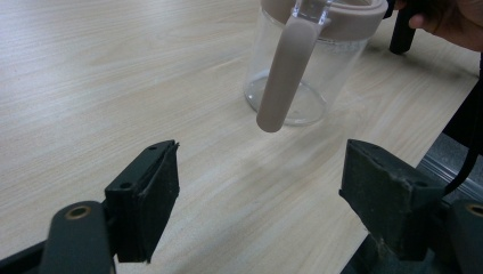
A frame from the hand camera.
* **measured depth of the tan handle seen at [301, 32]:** 13 centimetres
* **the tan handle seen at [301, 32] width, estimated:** 2 centimetres
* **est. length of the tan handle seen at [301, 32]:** 7 centimetres
